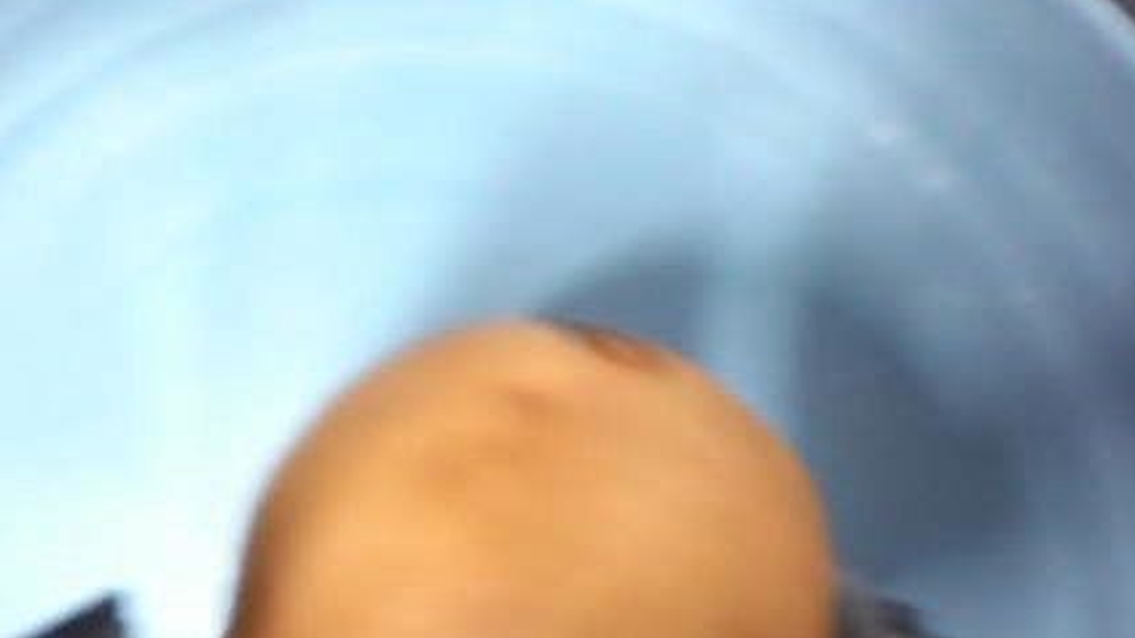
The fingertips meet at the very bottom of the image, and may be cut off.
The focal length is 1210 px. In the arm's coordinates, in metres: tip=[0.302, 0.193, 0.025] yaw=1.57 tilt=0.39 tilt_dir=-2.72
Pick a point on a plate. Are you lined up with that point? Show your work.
Plate: pixel (232, 73)
Going straight down, the gripper lands at: (487, 623)
Gap right in the image ≈ -0.032 m
Gap up in the image ≈ 0.062 m
Image right, in the arm's axes = (cos(yaw), sin(yaw)) = (cos(1.57), sin(1.57)) = (0.001, 1.000)
Image up, in the arm's axes = (-sin(yaw), cos(yaw)) = (-1.000, 0.001)
Move = gap right · image right + gap up · image up = -0.032 · (0.001, 1.000) + 0.062 · (-1.000, 0.001) = (-0.062, -0.032) m
Goal = tip + move = (0.302, 0.193) + (-0.062, -0.032) = (0.240, 0.161) m
Length of the move = √((-0.062)² + (-0.032)²) = 0.070 m
Lined up (within 0.02 m)? 0.070 ≥ 0.02, so no
